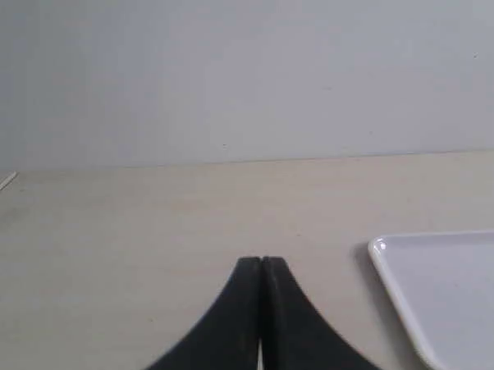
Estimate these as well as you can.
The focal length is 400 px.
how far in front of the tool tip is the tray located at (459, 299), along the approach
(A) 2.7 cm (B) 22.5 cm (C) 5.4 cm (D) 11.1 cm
(B)
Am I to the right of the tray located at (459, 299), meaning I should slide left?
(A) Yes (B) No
(B)
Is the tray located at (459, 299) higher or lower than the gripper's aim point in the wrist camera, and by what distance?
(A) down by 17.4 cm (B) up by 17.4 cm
(A)
